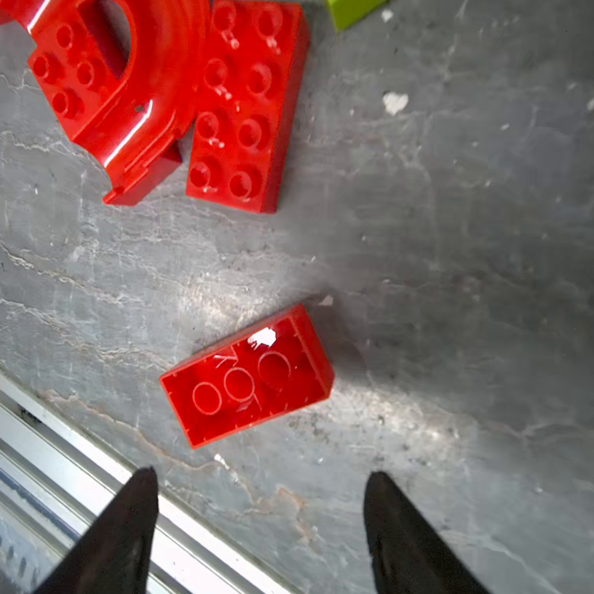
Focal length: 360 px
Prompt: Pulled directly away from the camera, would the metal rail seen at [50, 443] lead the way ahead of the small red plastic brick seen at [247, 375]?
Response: Yes

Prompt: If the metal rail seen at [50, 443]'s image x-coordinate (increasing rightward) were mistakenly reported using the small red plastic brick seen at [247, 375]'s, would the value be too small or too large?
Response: Too large

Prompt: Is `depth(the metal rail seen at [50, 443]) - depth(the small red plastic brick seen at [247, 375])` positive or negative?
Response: Positive

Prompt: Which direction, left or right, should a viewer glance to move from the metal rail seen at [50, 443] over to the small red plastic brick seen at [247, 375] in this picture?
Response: Right

